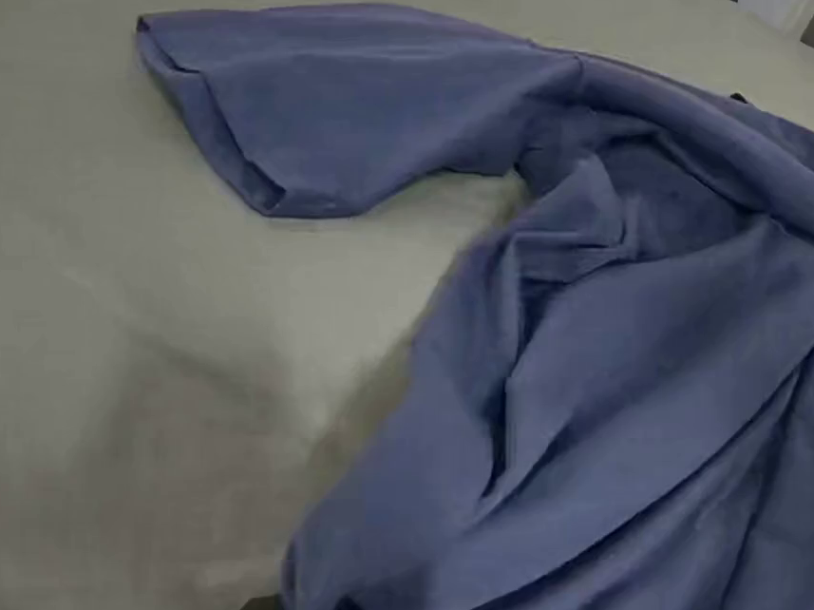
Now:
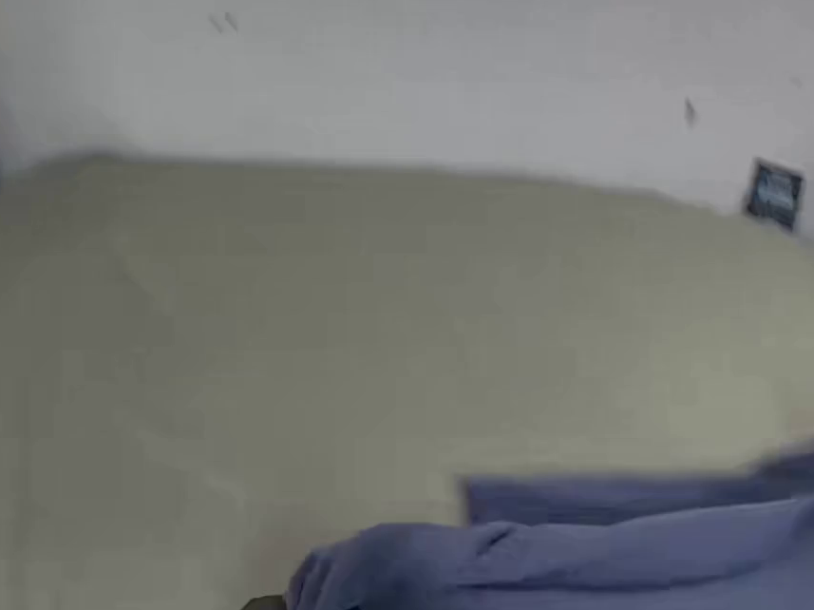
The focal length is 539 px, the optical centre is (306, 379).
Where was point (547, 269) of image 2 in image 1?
out of view
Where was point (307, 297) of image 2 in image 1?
out of view
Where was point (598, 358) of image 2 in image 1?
out of view
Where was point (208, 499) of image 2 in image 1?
out of view
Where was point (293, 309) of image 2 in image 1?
out of view
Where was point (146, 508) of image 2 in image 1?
out of view
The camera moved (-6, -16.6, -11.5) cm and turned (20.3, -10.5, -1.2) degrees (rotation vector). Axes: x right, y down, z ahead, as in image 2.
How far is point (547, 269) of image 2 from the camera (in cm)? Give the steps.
Match in image 1: out of view, so can't triangulate
Estimated depth ≈ 66.7 cm
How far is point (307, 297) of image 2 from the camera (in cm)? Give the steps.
Match in image 1: out of view, so can't triangulate
Estimated depth ≈ 60.4 cm
